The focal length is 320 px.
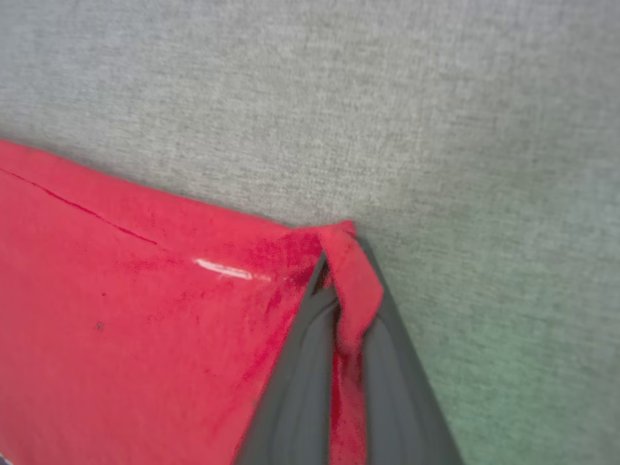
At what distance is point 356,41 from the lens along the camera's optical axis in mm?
97

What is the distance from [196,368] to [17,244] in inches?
3.66

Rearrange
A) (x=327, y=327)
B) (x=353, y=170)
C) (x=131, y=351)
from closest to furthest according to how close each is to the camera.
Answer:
(x=327, y=327) < (x=353, y=170) < (x=131, y=351)

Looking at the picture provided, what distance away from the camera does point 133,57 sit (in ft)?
0.400

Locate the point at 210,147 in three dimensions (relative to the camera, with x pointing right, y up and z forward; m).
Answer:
(-0.034, 0.029, 0.112)

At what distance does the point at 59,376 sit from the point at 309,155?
0.437 feet

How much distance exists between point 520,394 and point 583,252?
1.76 inches

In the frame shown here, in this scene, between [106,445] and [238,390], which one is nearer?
[238,390]

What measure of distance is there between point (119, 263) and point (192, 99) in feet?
0.212

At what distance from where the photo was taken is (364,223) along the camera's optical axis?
9.7cm

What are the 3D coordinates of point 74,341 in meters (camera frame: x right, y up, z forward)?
(-0.091, -0.042, 0.129)

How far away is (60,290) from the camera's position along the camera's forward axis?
0.425 ft

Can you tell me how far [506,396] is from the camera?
0.086 meters

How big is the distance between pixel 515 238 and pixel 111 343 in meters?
0.143

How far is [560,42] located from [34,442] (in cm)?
24.8

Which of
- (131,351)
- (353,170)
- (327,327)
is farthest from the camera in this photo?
(131,351)

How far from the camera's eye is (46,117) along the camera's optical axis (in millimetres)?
135

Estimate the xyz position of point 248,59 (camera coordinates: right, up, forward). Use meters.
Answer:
(-0.021, 0.059, 0.108)

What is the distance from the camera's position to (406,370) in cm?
6.1

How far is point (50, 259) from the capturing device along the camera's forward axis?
130 millimetres

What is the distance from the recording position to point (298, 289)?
0.323 ft

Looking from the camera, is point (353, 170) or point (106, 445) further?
point (106, 445)
